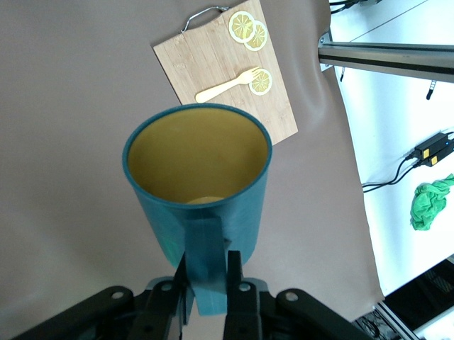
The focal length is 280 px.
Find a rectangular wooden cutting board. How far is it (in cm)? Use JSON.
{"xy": [201, 58], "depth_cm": 57.2}
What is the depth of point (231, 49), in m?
0.583
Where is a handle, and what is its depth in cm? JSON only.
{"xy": [207, 95], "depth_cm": 60.4}
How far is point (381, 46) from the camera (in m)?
0.500
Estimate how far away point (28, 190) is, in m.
0.592
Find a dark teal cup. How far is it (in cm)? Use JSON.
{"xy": [196, 161], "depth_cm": 20.8}
